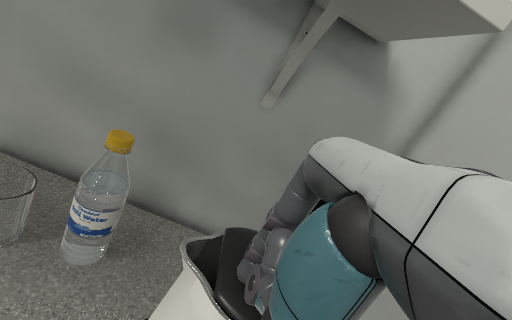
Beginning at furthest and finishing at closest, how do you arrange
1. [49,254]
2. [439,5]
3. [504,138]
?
[49,254] > [504,138] > [439,5]

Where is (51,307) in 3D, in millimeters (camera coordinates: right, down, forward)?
(-260, 187, 330)

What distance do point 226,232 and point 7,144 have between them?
1.736 ft

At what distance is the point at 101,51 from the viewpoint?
448mm

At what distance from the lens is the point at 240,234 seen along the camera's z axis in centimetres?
27.3

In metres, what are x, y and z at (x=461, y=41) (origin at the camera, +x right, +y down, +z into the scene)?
(0.353, -0.204, 0.447)

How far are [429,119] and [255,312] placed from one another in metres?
0.488

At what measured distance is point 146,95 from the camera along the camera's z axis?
477 millimetres

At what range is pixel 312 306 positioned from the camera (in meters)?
0.094

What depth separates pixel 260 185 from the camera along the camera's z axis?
0.551 metres

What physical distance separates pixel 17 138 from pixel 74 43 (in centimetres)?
23.0

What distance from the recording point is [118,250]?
1.455 feet

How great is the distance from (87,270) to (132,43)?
1.218 feet

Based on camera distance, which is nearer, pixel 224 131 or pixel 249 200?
pixel 224 131

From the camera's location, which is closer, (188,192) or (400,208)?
(400,208)

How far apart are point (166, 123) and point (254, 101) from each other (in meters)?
0.174

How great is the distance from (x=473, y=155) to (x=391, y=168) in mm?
403

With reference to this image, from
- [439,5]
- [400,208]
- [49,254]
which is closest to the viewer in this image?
[400,208]

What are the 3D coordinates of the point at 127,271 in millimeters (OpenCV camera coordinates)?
(-207, 180, 419)

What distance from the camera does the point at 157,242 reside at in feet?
1.634

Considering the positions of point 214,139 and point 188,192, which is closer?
point 214,139

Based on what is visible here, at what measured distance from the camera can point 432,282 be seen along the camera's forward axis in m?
0.062

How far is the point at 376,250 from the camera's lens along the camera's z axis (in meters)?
0.080
